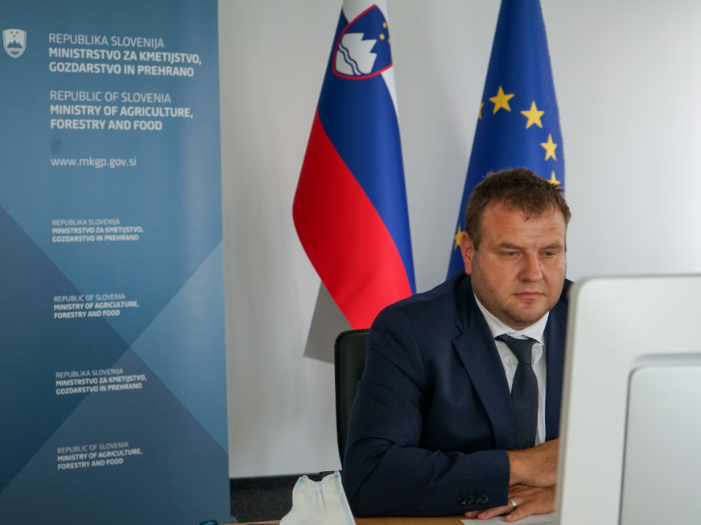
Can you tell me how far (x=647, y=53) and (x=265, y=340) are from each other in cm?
255

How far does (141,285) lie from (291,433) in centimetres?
131

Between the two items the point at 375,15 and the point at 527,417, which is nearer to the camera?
the point at 527,417

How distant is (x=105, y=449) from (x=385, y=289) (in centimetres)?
125

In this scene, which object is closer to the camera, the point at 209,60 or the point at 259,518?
the point at 209,60

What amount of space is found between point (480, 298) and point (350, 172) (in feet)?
4.15

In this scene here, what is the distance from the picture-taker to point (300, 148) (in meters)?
3.34

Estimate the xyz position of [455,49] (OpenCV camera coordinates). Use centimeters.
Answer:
(54, -110, 344)

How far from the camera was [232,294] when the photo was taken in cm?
334

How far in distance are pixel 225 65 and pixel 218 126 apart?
0.80m

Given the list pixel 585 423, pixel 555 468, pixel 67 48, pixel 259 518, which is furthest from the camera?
pixel 259 518

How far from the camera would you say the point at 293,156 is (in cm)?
334

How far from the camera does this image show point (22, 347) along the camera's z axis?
2.43m

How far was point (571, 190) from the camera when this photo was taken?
3.61 m

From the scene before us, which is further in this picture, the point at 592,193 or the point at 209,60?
the point at 592,193

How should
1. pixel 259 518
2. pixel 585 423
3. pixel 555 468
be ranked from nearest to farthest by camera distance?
pixel 585 423
pixel 555 468
pixel 259 518

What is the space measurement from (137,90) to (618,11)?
101 inches

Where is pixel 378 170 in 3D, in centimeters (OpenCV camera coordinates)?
(12, -38, 276)

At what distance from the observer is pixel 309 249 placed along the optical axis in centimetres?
281

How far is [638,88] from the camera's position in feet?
11.9

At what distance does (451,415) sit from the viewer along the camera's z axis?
147 cm

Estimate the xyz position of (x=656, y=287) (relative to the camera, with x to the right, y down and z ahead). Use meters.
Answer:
(0.25, 0.02, 0.55)

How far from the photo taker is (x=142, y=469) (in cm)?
255
